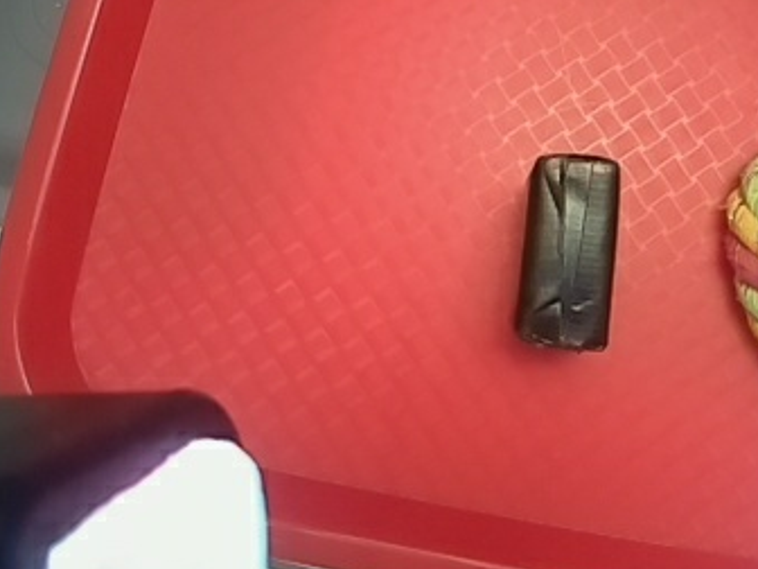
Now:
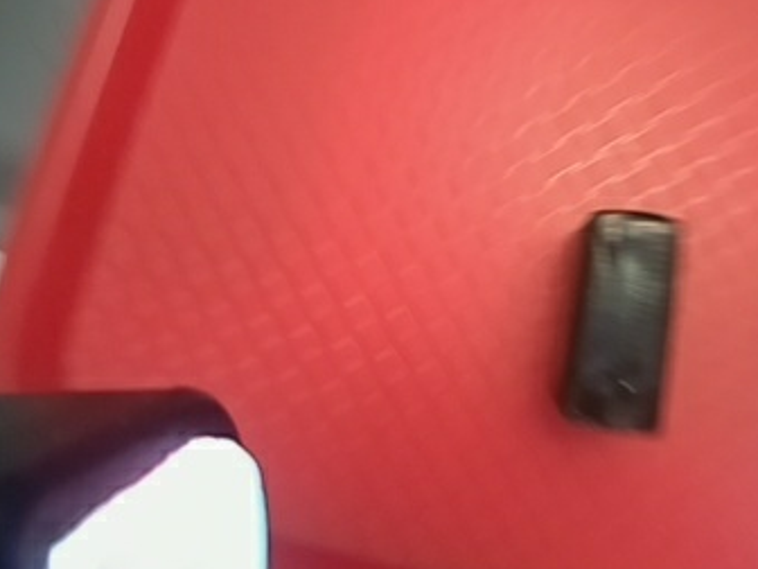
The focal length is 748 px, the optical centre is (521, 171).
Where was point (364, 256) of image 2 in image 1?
[339, 213]
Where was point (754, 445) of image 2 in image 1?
[703, 368]
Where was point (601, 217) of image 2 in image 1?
[547, 161]
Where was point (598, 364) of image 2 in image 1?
[552, 295]
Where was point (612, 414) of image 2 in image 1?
[566, 339]
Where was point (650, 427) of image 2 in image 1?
[601, 350]
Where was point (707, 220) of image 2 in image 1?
[652, 166]
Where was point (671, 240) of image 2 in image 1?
[614, 180]
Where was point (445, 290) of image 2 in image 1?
[415, 241]
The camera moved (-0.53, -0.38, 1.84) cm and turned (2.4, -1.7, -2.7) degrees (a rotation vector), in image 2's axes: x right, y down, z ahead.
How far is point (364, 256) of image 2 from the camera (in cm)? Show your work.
In image 1: (339, 213)
Lens distortion: small
With the camera's turn undone = (339, 213) rotated by (-2.4, 1.7, 2.7) degrees = (359, 236)
Shift in y = 236 - 256 = -20 px
Pixels from centre = 236 - 171 = 65 px
Depth = (focal length × move down - pixels from centre × move ahead) / shift = (748 × (-0.38) - 65 × 1.84) / (-20) = (-284.24 - 119.6) / (-20) = -403.84 / (-20) = 20.2 cm
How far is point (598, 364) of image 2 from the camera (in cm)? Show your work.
In image 1: (552, 295)
Lens distortion: small
With the camera's turn undone = (552, 295) rotated by (-2.4, 1.7, 2.7) degrees = (568, 330)
Shift in y = 330 - 364 = -34 px
Pixels from centre = 330 - 171 = 159 px
Depth = (focal length × move down - pixels from centre × move ahead) / shift = (748 × (-0.38) - 159 × 1.84) / (-34) = (-284.24 - 292.56) / (-34) = -576.8 / (-34) = 17.0 cm
